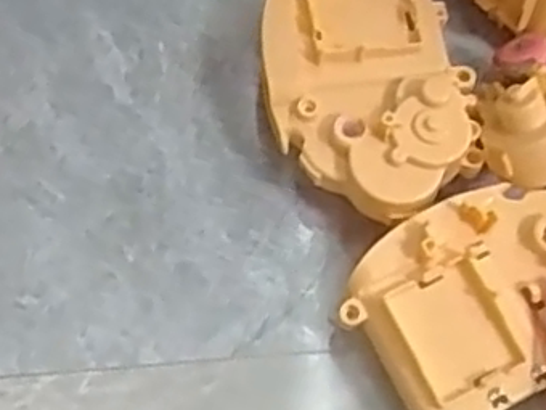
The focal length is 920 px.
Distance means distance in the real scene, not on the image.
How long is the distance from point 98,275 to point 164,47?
10.0 centimetres

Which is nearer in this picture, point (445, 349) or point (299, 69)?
point (445, 349)

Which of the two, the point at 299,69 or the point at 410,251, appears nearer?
the point at 410,251

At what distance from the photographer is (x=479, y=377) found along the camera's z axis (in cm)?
29.8

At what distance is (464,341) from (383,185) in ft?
0.19

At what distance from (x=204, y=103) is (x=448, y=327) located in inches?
5.15

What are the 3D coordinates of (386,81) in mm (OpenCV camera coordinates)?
(42, -46, 340)

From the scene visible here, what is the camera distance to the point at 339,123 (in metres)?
0.32

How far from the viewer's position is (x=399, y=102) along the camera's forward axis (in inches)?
12.89

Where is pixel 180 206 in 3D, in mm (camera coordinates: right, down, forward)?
(-35, 1, 347)

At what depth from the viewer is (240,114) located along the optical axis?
36.2cm

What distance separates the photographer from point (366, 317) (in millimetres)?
307

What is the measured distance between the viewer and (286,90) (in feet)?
1.10

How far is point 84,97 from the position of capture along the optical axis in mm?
363

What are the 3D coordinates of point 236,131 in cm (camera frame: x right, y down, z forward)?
(-1.4, -2.9, 36.0)

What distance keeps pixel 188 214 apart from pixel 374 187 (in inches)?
2.85

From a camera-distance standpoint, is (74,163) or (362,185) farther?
(74,163)

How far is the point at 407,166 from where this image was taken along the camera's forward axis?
318 millimetres

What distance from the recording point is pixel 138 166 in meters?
0.35

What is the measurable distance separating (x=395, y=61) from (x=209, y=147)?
0.08 meters

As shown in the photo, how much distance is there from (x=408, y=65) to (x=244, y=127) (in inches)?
2.67
